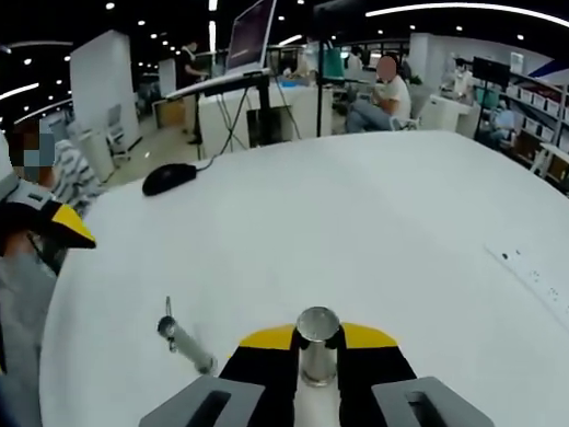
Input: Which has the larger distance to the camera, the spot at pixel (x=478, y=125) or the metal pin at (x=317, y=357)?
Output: spot at pixel (x=478, y=125)
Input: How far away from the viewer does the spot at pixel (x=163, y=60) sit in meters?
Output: 3.94
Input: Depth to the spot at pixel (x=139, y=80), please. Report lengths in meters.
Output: 3.87
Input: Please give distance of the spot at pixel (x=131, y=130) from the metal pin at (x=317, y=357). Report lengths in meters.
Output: 4.66
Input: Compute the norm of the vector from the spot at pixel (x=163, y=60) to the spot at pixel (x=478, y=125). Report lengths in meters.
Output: 6.30
